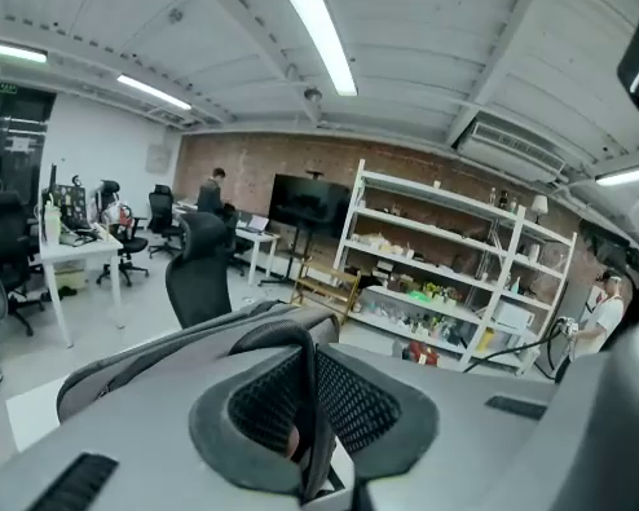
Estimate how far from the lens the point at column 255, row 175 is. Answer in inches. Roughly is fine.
Around 133 in.
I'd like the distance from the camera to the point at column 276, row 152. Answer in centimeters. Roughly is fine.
Around 319 cm.
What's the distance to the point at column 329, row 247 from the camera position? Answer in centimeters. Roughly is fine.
Around 310 cm.
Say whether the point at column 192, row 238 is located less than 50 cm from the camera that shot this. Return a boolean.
False
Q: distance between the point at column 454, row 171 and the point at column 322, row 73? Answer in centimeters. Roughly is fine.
Around 223 cm.
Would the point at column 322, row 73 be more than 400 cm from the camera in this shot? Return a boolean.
False
